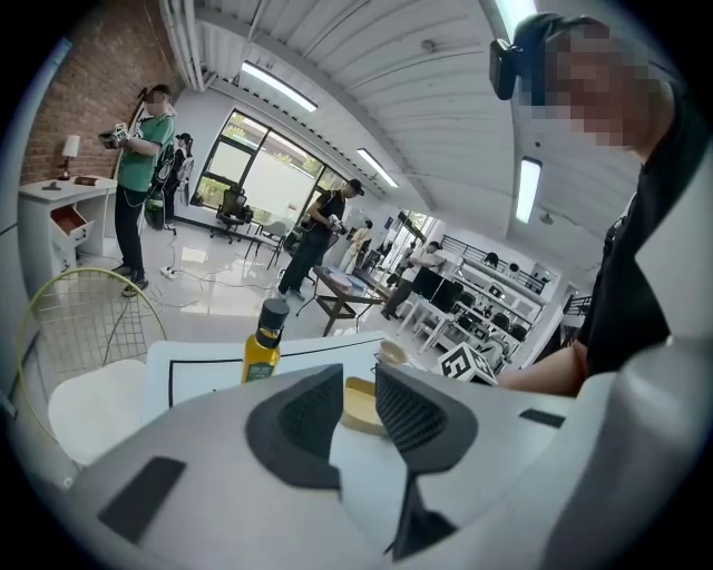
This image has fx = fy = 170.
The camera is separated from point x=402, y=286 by 10.5 ft.
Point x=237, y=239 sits 10.2 ft from the camera.
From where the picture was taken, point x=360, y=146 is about 9.5 ft away.
